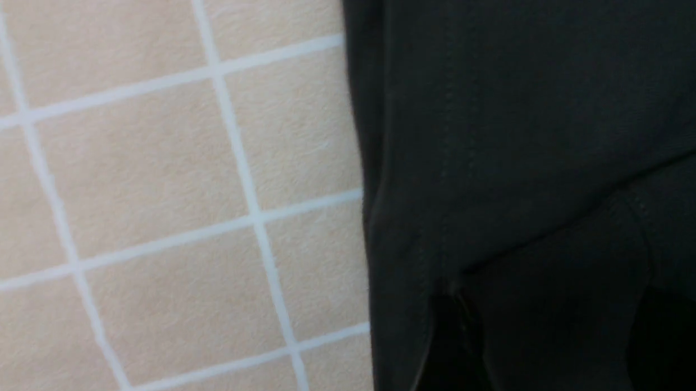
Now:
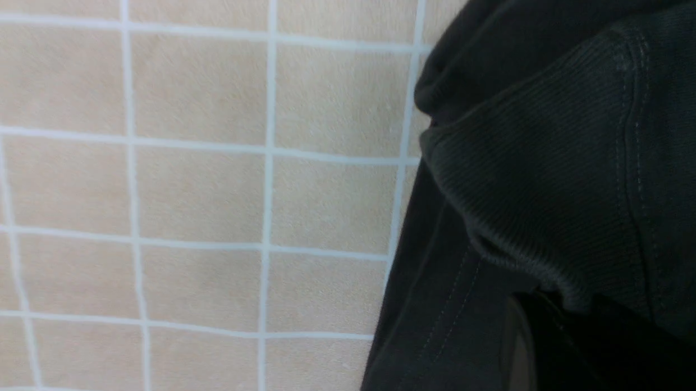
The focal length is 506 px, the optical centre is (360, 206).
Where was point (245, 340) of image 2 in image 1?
[251, 367]
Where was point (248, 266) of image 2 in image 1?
[223, 248]
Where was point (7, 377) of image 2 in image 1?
out of view
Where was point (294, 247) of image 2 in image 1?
[278, 199]
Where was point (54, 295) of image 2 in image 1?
out of view
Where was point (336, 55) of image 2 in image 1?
out of view
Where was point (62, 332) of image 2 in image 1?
out of view
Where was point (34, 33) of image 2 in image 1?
out of view
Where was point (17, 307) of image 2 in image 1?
out of view
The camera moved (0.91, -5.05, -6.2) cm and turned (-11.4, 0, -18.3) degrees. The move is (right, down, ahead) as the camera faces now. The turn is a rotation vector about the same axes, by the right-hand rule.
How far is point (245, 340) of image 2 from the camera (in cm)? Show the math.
In image 1: (251, 367)
Lens distortion: small
Corrected for the turn = (251, 367) rotated by (11.4, 0, 18.3) degrees = (227, 223)
Shift in y = 223 - 340 = -117 px
Pixels from centre = 223 - 206 = 17 px
Depth = (focal length · move down - pixels from centre · move ahead) / shift = (506 · (-5.05) - 17 · (-6.2)) / (-117) = (-2555.3 - (-105.4)) / (-117) = -2449.9 / (-117) = 20.9 cm
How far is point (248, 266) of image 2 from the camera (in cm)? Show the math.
In image 1: (223, 248)
Lens distortion: small
Corrected for the turn = (223, 248) rotated by (11.4, 0, 18.3) degrees = (231, 103)
Shift in y = 103 - 266 = -163 px
Pixels from centre = 103 - 206 = -103 px
Depth = (focal length · move down - pixels from centre · move ahead) / shift = (506 · (-5.05) - (-103) · (-6.2)) / (-163) = (-2555.3 - 638.6) / (-163) = -3193.9 / (-163) = 19.6 cm
